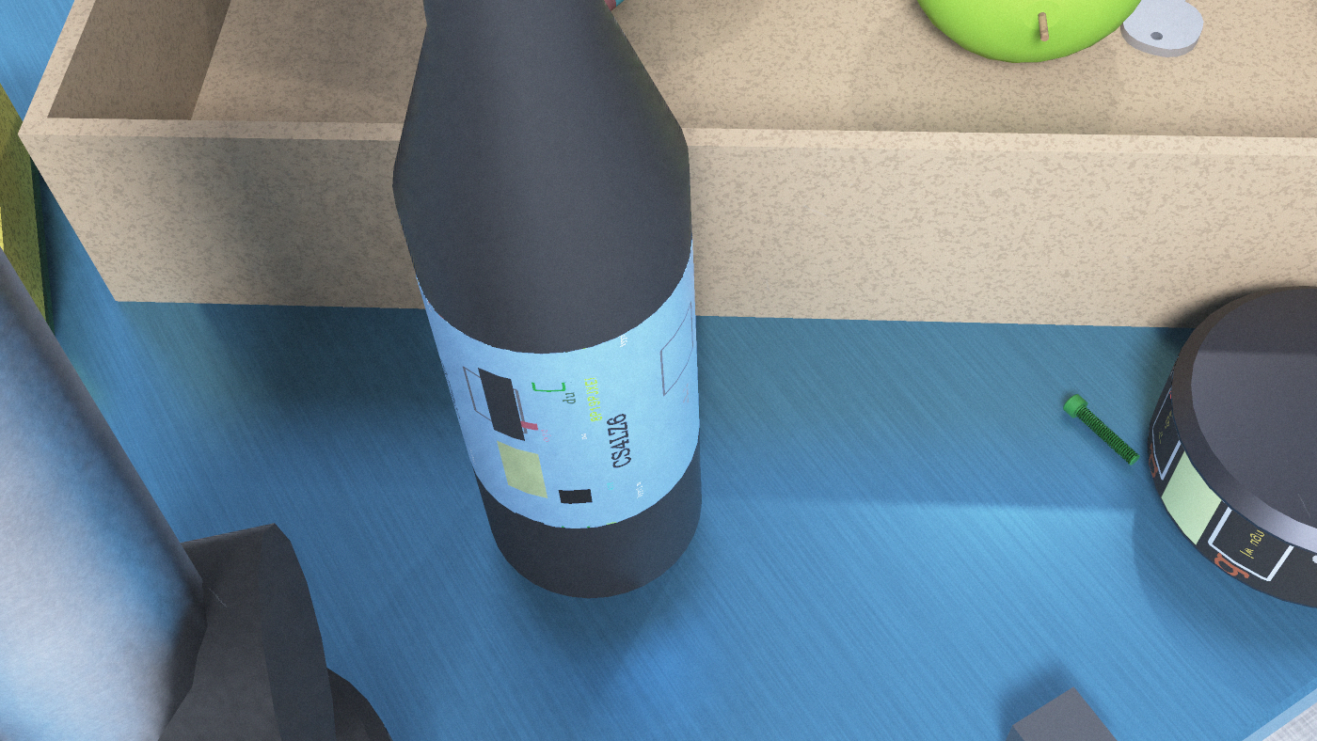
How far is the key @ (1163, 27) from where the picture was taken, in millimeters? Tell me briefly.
Close to 491 millimeters.
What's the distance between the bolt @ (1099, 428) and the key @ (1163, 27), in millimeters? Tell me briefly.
I get 166 millimeters.
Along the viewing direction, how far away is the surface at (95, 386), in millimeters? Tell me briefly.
433 millimeters from the camera.
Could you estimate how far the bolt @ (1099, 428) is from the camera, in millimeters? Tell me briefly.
Looks like 405 millimeters.
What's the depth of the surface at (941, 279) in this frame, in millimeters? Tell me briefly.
I'd say 417 millimeters.
